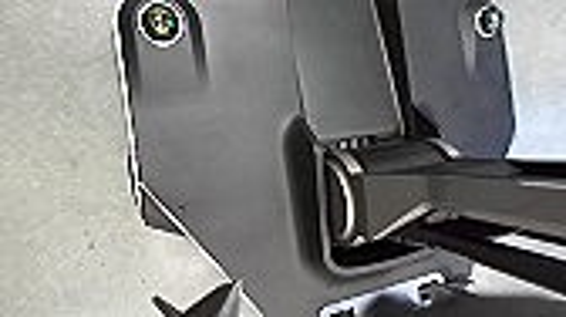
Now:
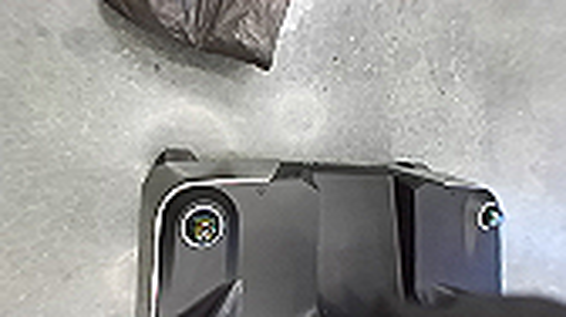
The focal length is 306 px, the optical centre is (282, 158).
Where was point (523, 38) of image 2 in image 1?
out of view
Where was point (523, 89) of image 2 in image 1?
out of view
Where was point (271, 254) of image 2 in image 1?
[243, 61]
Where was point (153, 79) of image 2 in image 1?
out of view
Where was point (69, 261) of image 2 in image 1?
[71, 147]
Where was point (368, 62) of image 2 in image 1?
out of view
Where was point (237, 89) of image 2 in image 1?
out of view
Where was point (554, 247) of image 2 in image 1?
out of view
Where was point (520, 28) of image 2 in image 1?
out of view
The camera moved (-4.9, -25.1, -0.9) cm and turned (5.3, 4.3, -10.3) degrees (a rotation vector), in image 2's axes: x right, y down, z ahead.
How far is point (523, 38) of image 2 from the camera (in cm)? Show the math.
Match in image 1: out of view, so can't triangulate
Estimated depth ≈ 106.9 cm
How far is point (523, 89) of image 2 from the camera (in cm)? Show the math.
Match in image 1: out of view, so can't triangulate
Estimated depth ≈ 109.4 cm
